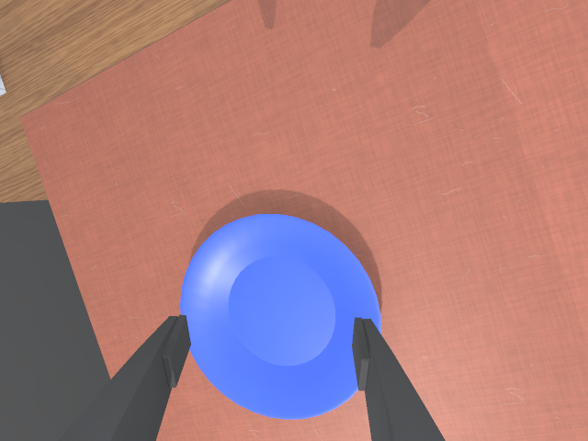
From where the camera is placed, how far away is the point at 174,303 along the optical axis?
32.8 centimetres

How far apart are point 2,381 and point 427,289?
63.2cm

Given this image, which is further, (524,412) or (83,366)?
(83,366)

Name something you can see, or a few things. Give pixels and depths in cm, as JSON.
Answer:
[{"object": "plate", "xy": [277, 315], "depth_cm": 29.8}]

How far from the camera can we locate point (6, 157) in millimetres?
1470

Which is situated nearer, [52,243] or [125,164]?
[125,164]

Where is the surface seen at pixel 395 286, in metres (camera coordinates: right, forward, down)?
(0.074, 0.274, 0.048)

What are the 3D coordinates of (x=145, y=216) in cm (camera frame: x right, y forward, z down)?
(-12.8, 32.7, -0.4)

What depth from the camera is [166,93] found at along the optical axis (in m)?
0.309

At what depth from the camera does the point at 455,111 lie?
0.824 ft

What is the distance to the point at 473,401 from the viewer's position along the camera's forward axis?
0.267m

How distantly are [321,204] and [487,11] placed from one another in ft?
0.539

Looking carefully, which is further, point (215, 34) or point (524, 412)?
point (215, 34)

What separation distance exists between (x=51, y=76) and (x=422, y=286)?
62.01 inches

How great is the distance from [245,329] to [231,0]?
0.256 metres

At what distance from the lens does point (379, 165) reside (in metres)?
0.268

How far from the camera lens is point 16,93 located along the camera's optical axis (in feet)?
4.673

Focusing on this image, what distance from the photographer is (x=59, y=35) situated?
134.3 centimetres
